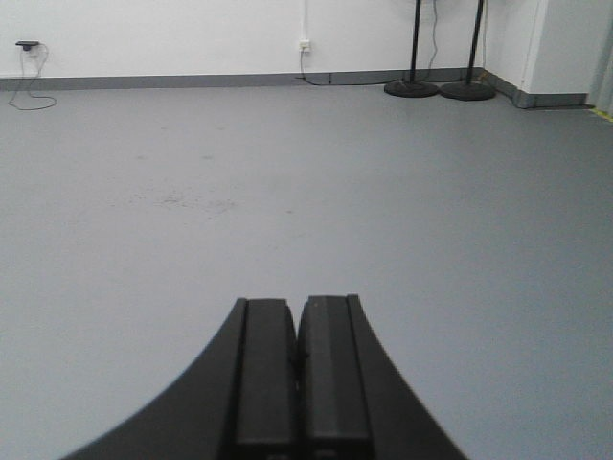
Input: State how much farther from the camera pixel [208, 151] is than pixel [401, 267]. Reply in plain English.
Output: Pixel [208, 151] is more remote from the camera than pixel [401, 267] by 95 cm.
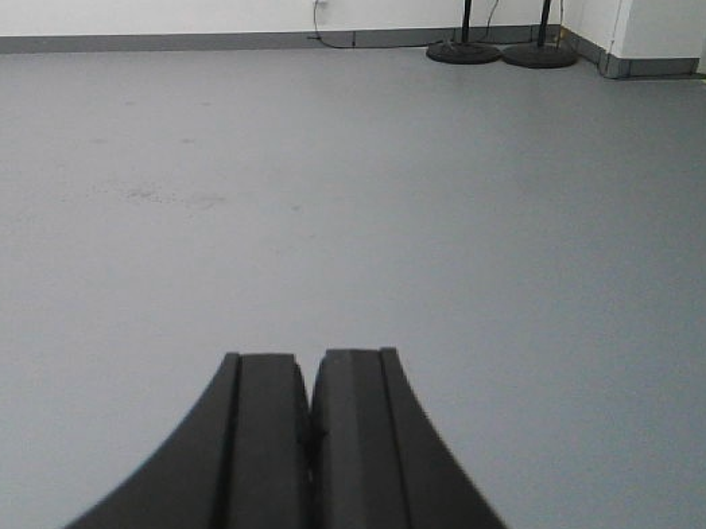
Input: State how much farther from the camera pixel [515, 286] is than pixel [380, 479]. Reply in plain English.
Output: Pixel [515, 286] is more remote from the camera than pixel [380, 479] by 164 cm.
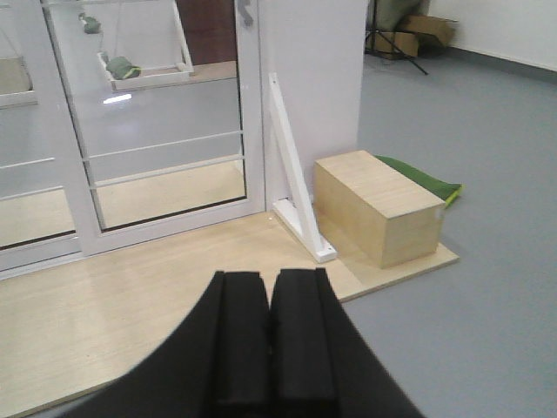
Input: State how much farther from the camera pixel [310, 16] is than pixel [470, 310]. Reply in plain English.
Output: Pixel [310, 16] is more remote from the camera than pixel [470, 310] by 20 cm.
